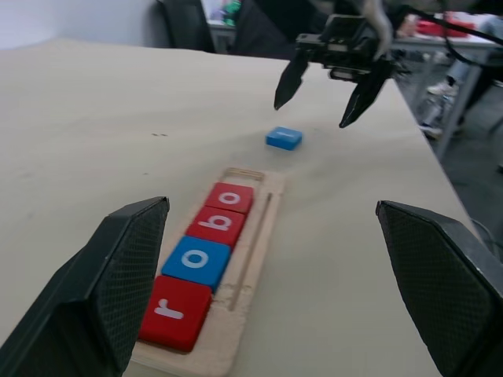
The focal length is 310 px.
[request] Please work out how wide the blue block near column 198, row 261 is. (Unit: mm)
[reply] 32 mm
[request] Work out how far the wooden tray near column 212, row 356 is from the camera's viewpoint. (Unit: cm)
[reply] 13.4 cm
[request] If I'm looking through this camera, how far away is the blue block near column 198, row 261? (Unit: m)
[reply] 0.171 m
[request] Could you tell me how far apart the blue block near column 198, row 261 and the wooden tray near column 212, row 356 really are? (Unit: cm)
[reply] 5.1 cm
